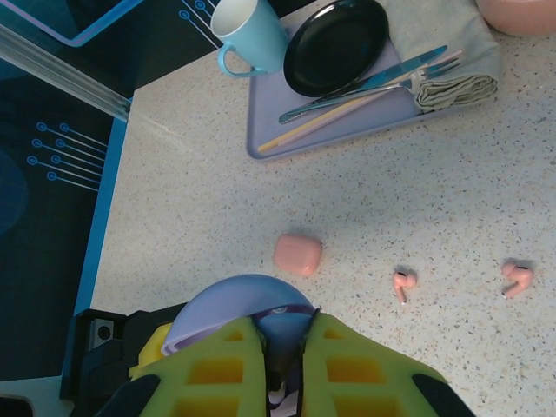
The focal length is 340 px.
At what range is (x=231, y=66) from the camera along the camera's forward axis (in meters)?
0.598

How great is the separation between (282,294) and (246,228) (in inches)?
15.07

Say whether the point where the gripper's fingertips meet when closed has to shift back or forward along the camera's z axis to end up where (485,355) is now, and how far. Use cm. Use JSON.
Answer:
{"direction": "forward", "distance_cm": 19.7}

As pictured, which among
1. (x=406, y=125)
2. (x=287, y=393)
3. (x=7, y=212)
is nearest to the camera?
(x=287, y=393)

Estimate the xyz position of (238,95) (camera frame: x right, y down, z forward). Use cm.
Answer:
(-6.8, -19.3, 56.5)

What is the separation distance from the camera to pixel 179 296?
512mm

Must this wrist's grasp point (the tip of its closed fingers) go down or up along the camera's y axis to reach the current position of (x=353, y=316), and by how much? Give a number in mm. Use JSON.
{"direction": "down", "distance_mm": 77}

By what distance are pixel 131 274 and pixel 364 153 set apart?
0.443 m

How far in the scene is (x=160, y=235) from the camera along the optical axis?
22.75 inches

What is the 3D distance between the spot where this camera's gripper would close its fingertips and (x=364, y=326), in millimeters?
286

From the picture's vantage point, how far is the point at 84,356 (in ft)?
0.451

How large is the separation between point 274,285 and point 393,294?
11.04 inches

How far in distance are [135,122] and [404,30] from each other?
1.859ft

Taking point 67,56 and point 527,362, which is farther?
point 67,56

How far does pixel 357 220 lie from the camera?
0.389 meters

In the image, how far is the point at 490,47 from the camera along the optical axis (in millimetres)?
321

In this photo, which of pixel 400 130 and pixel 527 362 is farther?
pixel 400 130

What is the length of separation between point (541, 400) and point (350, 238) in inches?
8.30

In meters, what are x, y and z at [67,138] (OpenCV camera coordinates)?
(-0.450, -0.156, 0.715)

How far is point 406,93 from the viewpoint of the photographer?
0.393 meters

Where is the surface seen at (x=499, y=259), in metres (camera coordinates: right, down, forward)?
(0.198, 0.043, 0.304)

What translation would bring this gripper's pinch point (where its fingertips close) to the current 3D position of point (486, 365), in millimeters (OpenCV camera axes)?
(175, 97, 195)

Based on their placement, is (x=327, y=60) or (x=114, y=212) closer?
(x=327, y=60)

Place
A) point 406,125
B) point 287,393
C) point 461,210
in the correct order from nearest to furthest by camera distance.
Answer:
point 287,393, point 461,210, point 406,125

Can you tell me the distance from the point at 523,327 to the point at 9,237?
76.6 cm

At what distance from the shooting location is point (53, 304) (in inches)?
25.72

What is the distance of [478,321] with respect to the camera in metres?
0.299
